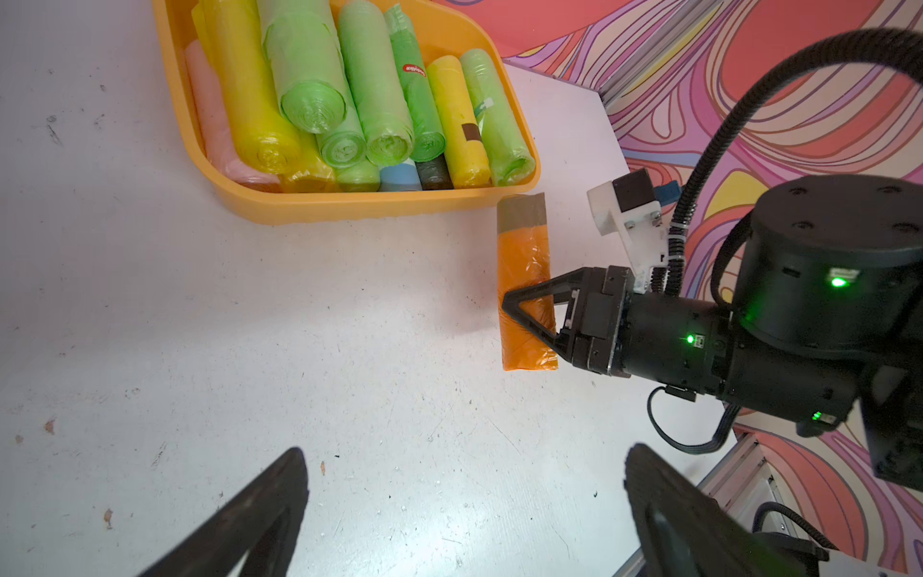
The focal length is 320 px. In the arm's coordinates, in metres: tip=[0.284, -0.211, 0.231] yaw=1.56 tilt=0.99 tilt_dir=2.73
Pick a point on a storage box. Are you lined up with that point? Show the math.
Storage box: at (350, 207)
Spot straight below the gripper: (329, 445)
Offset right in the picture ≈ -0.022 m (measured in the arm's xy plane; from this camera angle, the point appears right of the landing spot)
Offset up in the picture ≈ 0.175 m
Picture right, in the arm's axes = (cos(yaw), sin(yaw)) = (cos(1.56), sin(1.56)) = (0.011, 1.000)
Picture up, in the arm's axes = (-sin(yaw), cos(yaw)) = (-1.000, 0.011)
Move = offset right × picture right + offset up × picture up = -0.022 × (0.011, 1.000) + 0.175 × (-1.000, 0.011) = (-0.175, -0.020) m
Goal = tip + move = (0.284, -0.211) + (-0.175, -0.020) = (0.109, -0.231) m
Distance to move = √((-0.175)² + (-0.020)²) = 0.176 m
Lined up (within 0.02 m)? 0.176 ≥ 0.02, so no
